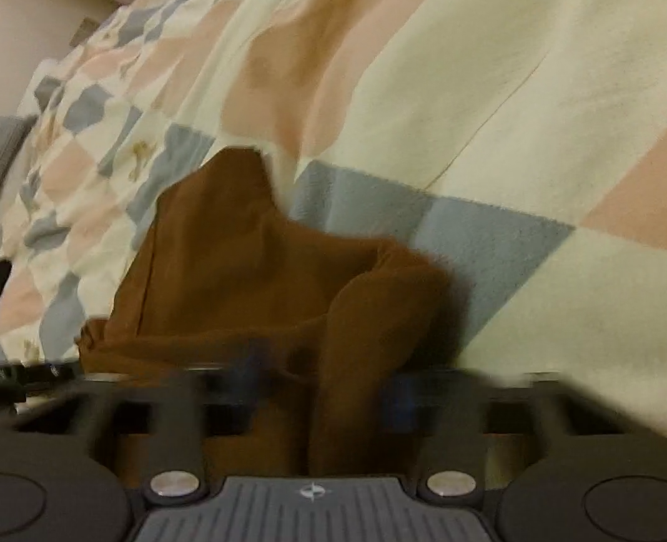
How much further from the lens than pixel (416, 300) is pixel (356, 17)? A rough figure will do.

102 mm

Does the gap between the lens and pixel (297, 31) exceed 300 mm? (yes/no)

No

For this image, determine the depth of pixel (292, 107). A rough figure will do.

226 mm

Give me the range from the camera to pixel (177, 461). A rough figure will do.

62 mm

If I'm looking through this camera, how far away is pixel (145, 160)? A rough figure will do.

468 mm

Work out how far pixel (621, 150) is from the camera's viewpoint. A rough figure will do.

98 mm

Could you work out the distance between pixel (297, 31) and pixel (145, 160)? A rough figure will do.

297 mm

